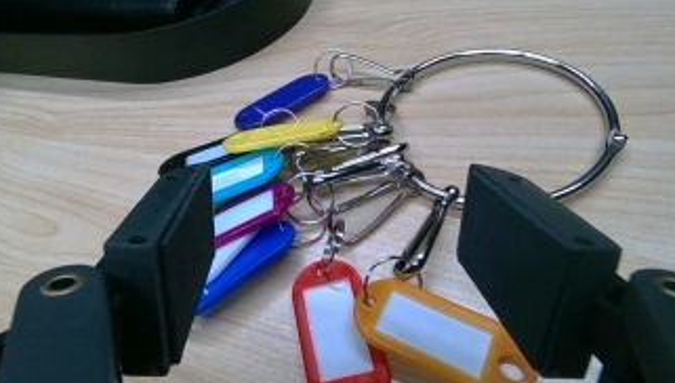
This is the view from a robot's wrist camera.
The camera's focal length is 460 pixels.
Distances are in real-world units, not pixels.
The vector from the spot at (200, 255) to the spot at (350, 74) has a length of 14 cm.
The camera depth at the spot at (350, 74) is 21 cm.
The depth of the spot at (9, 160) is 21 cm.
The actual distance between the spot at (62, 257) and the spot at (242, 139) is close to 8 cm.
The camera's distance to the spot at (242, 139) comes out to 17 cm.
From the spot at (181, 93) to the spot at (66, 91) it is 8 cm.
